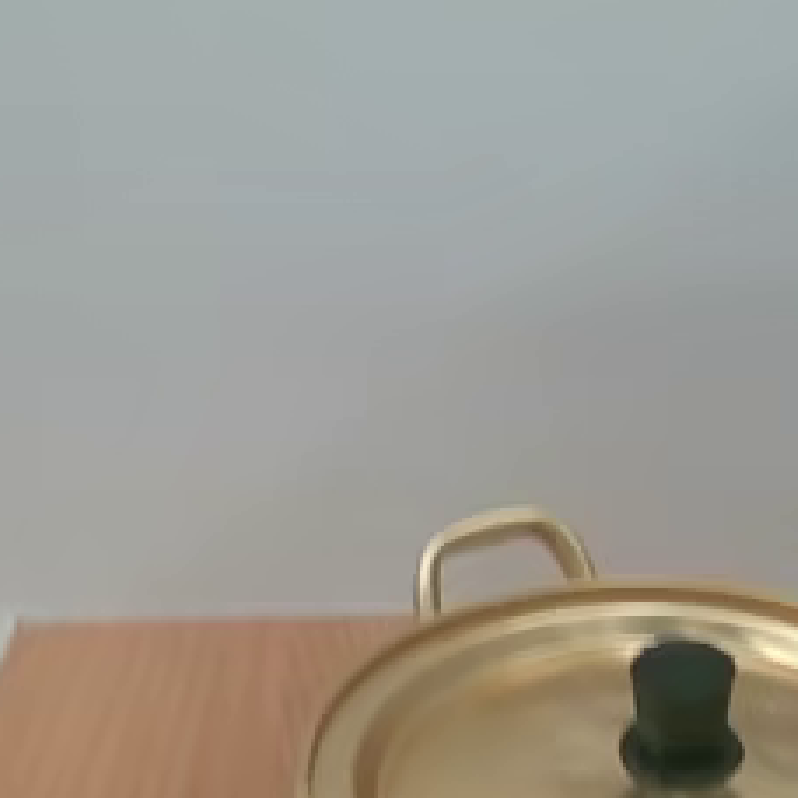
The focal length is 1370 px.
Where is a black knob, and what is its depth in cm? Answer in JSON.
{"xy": [680, 740], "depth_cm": 29.8}
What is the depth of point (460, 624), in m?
0.367
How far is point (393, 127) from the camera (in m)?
0.440
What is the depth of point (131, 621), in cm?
51.6
